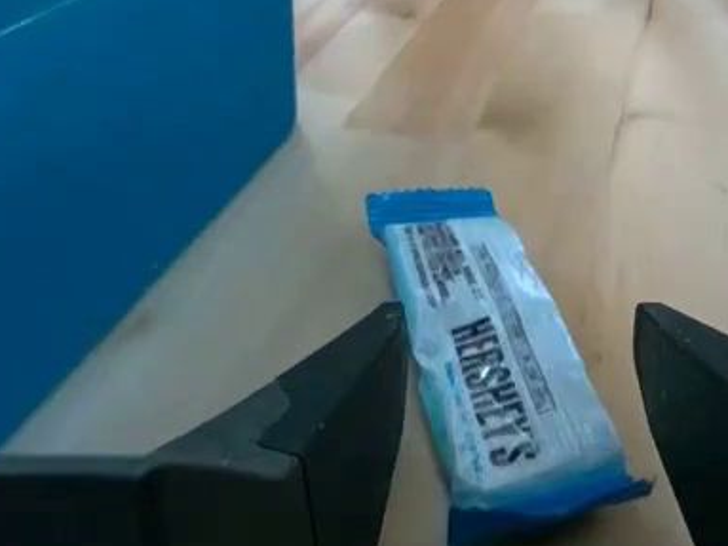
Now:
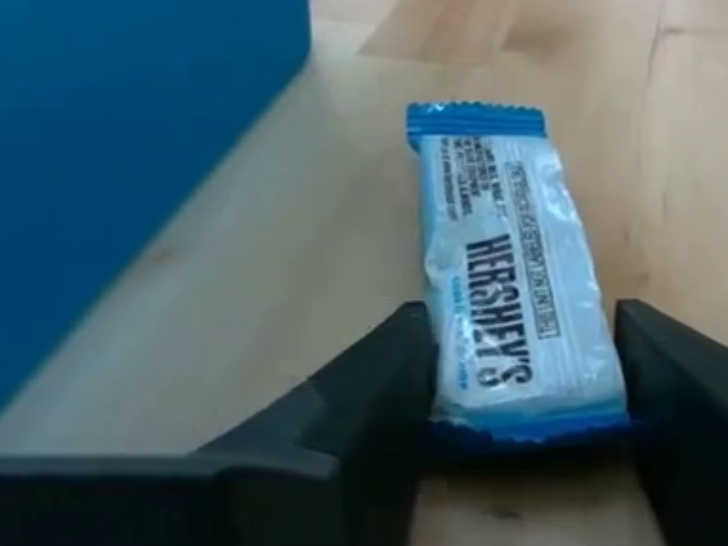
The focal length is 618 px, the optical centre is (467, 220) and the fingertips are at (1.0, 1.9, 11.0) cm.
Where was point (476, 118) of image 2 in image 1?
[434, 204]
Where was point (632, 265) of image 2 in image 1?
[589, 345]
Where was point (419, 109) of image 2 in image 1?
[377, 198]
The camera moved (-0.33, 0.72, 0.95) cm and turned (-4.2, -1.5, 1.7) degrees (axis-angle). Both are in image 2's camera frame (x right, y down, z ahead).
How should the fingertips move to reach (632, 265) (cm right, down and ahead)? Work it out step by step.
Match in image 1: (589, 345)
Lens distortion: small
Without the rotation = (589, 345) rotated by (4.2, 1.5, -1.7) degrees = (607, 295)
Disparity in y = 295 - 265 = 30 px
Pixels from centre = 295 - 220 = 75 px
Depth = (focal length * move down - pixels from centre * move ahead) / disparity = (618 * 0.72 - 75 * 0.95) / 30 = (444.96 - 71.25) / 30 = 373.71 / 30 = 12.5 cm
Right of the camera = (x - centre x) * depth / focal length = (632 - 467) * 12.5 / 618 = 3.3 cm
Down from the camera = (y - centre y) * depth / focal length = (265 - 220) * 12.5 / 618 = 0.9 cm
Offset = (right, down, depth) - fingertips = (3.3, 0.9, 12.5) - (1.0, 1.9, 11.0) = (2.3, -1.0, 1.5) cm
If I closed now, would that point be between the fingertips? no
